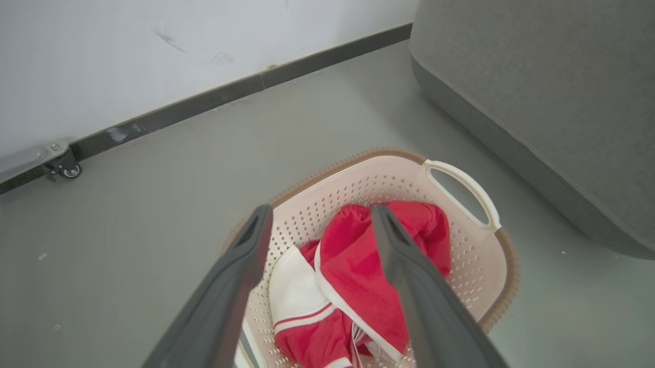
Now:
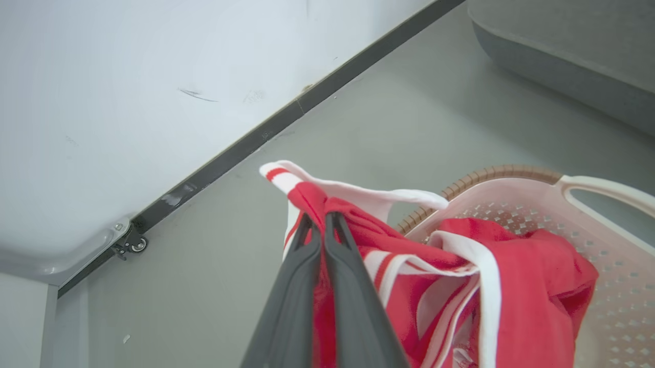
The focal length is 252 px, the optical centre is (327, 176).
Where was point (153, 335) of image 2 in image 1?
[74, 254]
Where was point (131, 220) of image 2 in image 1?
[70, 143]
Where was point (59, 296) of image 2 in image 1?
out of view
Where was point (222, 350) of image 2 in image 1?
[147, 271]
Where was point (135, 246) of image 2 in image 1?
[68, 171]
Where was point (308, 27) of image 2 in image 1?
[286, 15]
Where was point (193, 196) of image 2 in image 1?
[140, 137]
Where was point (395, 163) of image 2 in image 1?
[331, 145]
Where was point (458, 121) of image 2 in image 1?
[385, 125]
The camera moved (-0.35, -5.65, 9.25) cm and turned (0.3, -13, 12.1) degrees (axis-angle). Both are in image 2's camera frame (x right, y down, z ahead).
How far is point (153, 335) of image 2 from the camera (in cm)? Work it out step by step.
Same point in image 1: (74, 254)
Lens distortion: too large to triangulate
Depth ≈ 43.7 cm
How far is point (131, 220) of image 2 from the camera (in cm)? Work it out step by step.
Same point in image 1: (70, 143)
Lens distortion: too large to triangulate
Depth ≈ 54.2 cm
